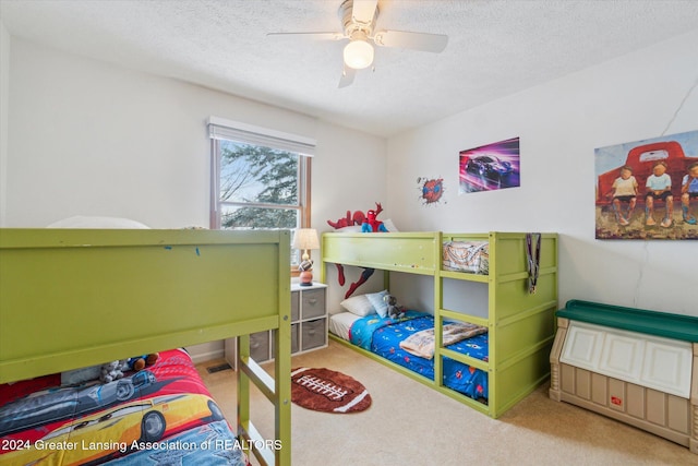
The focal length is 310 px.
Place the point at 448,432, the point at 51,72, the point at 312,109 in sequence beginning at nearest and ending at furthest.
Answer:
1. the point at 448,432
2. the point at 51,72
3. the point at 312,109

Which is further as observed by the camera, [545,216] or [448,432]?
[545,216]

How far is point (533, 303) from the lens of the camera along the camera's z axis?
243 cm

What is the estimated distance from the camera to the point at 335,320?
3.49 metres

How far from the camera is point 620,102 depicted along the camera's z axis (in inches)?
91.9

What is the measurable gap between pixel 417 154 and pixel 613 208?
82.3 inches

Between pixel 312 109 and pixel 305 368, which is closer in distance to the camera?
pixel 305 368

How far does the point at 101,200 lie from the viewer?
7.90ft

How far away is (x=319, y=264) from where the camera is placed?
12.0 feet

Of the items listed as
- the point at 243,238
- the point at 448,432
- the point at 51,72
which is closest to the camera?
the point at 243,238

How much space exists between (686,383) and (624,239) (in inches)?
39.0

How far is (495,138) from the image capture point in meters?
3.08

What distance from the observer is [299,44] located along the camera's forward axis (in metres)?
2.17

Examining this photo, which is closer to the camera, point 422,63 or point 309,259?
point 422,63

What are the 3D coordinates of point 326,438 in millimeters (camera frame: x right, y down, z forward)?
(-133, 1221, 1820)

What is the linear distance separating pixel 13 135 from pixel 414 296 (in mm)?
3863

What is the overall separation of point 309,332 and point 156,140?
227 centimetres

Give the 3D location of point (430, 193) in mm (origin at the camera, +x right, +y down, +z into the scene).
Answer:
(987, -477, 3715)

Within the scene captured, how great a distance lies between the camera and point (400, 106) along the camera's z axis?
3221 mm

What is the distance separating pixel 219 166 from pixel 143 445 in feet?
7.83

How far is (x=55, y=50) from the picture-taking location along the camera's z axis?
2256 mm

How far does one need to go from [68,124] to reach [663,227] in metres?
4.37

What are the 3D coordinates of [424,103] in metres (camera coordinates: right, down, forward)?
(0.78, -1.34, 3.15)
